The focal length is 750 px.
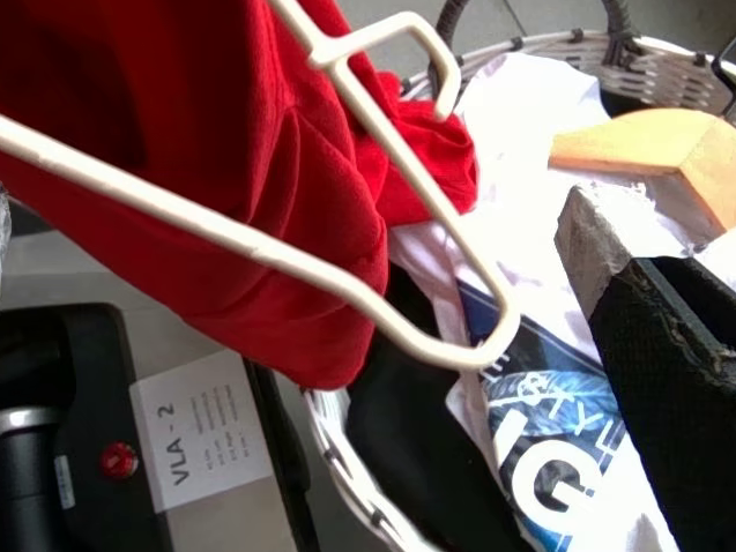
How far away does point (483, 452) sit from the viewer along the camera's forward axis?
46.4cm

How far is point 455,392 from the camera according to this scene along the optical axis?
48.7 centimetres

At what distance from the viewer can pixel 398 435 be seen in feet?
1.602

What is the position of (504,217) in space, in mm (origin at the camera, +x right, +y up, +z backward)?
(82, 37, -488)

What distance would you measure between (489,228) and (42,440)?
0.442 metres

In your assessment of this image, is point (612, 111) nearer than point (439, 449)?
No

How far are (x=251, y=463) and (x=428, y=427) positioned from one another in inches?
5.97

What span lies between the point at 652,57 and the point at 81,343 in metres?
0.485

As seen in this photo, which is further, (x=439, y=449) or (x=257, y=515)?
(x=257, y=515)

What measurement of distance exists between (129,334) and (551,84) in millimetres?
375

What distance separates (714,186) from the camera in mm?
478

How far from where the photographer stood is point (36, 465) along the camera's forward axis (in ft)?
2.094

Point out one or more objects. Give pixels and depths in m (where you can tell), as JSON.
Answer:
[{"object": "tan wooden hanger", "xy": [674, 163]}, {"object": "white printed garment", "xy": [559, 457], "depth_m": 0.442}]

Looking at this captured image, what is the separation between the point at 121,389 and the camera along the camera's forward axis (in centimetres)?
59.7

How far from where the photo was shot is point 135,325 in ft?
2.004

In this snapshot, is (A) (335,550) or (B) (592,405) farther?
(A) (335,550)

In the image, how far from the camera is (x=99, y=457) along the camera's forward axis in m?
0.583

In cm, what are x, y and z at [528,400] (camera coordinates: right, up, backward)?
(8.6, -6.8, -44.7)
